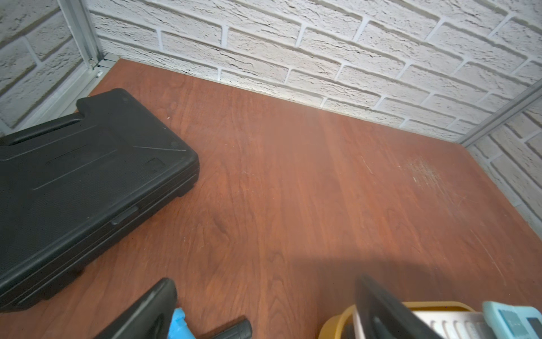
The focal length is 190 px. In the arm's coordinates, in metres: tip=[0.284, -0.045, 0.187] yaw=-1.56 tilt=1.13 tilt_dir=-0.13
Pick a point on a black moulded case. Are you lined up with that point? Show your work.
Black moulded case: at (96, 167)
Where the gripper would land if lowered straight down: (224, 309)
Error right in the image ≈ -0.176 m
Error up in the image ≈ 0.128 m
Image right, in the arm's axes = (cos(yaw), sin(yaw)) = (cos(-1.56), sin(-1.56)) = (0.011, -1.000)
Image up, in the arm's axes = (-sin(yaw), cos(yaw)) = (1.000, 0.011)
Move = error right × image right + error up × image up = -0.176 × (0.011, -1.000) + 0.128 × (1.000, 0.011) = (0.126, 0.177) m
New position = tip + move = (0.284, -0.045) + (0.126, 0.177) = (0.410, 0.132) m
Distance to move = √(0.126² + 0.177²) = 0.217 m
Lined up (within 0.02 m)? 0.217 ≥ 0.02, so no
